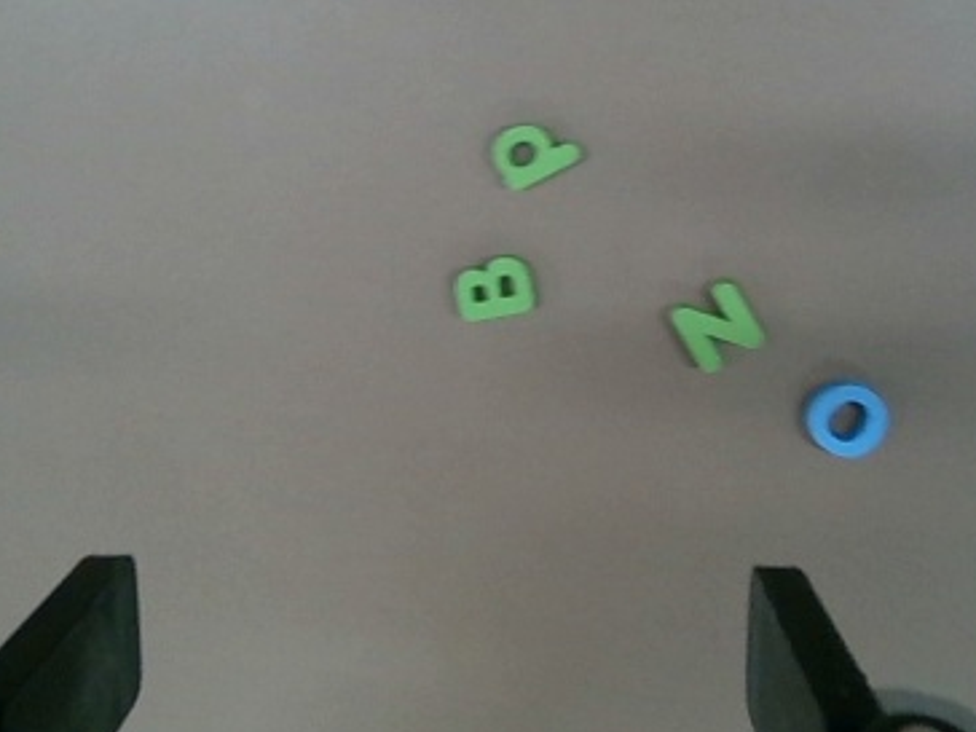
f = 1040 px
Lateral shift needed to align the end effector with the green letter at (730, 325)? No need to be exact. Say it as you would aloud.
Right: ten centimetres

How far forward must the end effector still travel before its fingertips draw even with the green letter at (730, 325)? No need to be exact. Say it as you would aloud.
Twenty-eight centimetres

